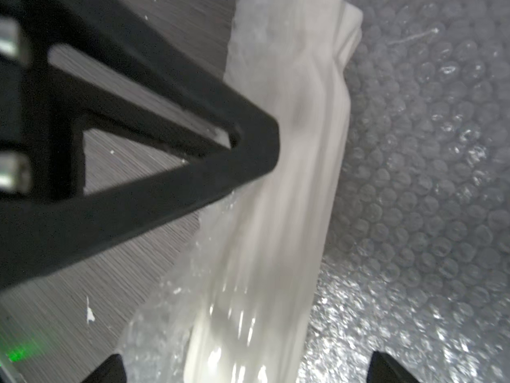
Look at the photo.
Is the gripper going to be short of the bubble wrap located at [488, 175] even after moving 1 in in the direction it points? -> yes
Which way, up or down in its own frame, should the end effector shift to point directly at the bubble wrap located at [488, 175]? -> up
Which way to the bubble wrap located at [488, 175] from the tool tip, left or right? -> right
